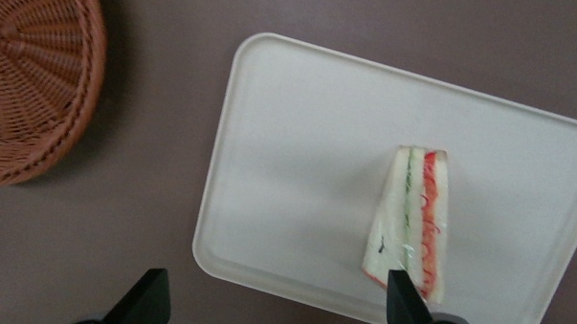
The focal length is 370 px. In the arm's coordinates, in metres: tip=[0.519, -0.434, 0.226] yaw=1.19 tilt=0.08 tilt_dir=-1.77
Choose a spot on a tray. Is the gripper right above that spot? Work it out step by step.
Tray: at (287, 169)
Going straight down, the gripper lands at: (313, 166)
Gap right in the image ≈ -0.028 m
Gap up in the image ≈ -0.004 m
Image right, in the arm's axes = (cos(yaw), sin(yaw)) = (cos(1.19), sin(1.19)) = (0.372, 0.928)
Image up, in the arm's axes = (-sin(yaw), cos(yaw)) = (-0.928, 0.372)
Move = gap right * image right + gap up * image up = -0.028 * (0.372, 0.928) + (-0.004) * (-0.928, 0.372) = (-0.007, -0.027) m
Target = tip + move = (0.519, -0.434) + (-0.007, -0.027) = (0.512, -0.461) m
Length of the move = sqrt((-0.007)^2 + (-0.027)^2) = 0.028 m
Lined up (within 0.02 m)? 0.028 >= 0.02, so no
